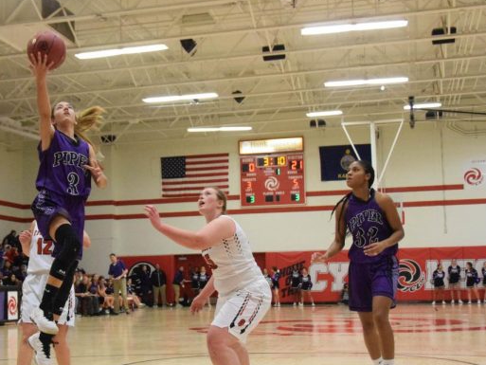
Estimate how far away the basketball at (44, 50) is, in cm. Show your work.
Opposite edges: (26, 50), (66, 50)
Physical size: about 25.9 cm
Size in the image = 66 - 26 = 40 px
Focal length: about 690 px
Depth = focal length * physical size / size in the image = 690 * 25.9 / 40 = 446.8 cm
